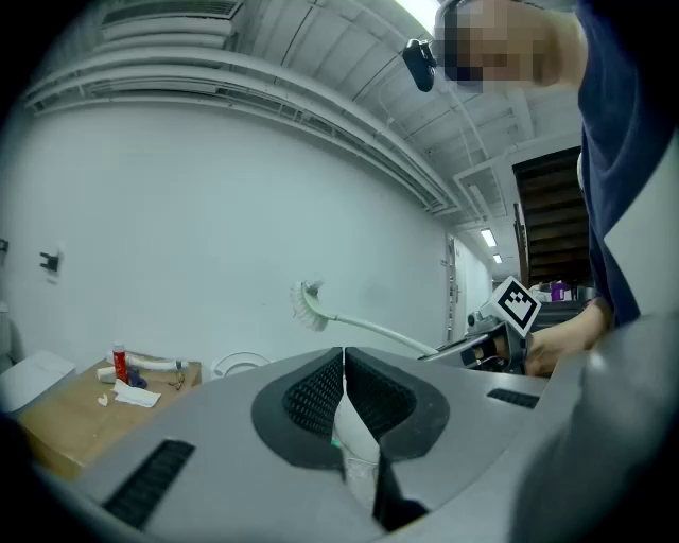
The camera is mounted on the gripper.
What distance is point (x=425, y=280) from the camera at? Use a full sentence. From the viewpoint of this photo, point (x=425, y=280) is 207.9 cm away.
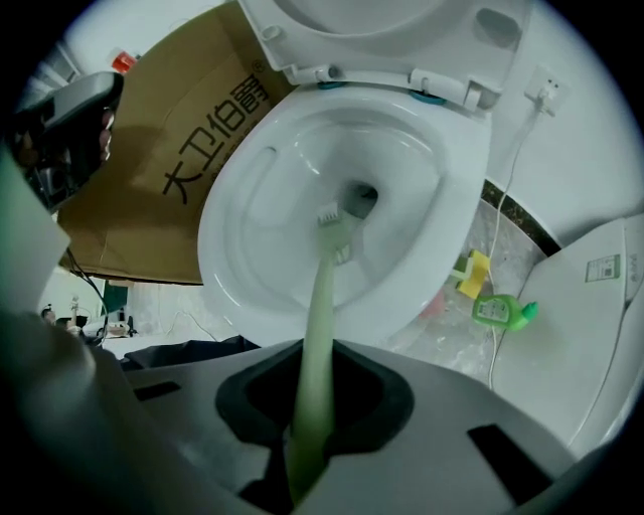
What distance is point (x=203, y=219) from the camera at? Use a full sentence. From the viewpoint of this photo, point (x=203, y=219) is 20.4 cm away.
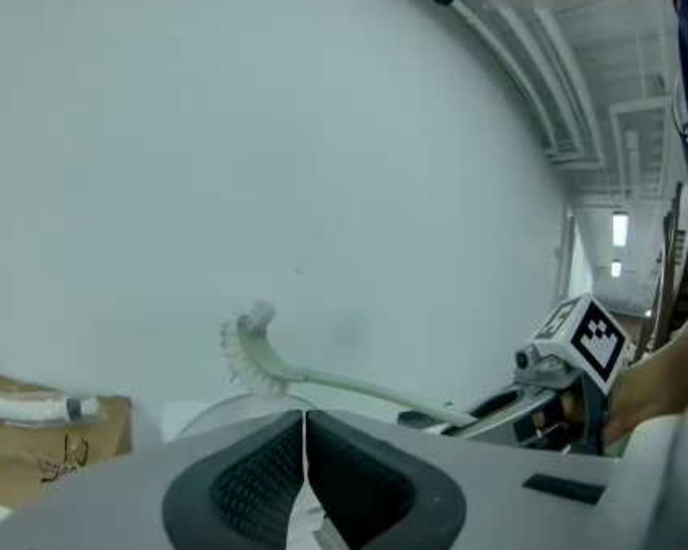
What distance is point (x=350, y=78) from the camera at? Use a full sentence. From the viewpoint of this photo, point (x=350, y=78) is 69.0 cm away.
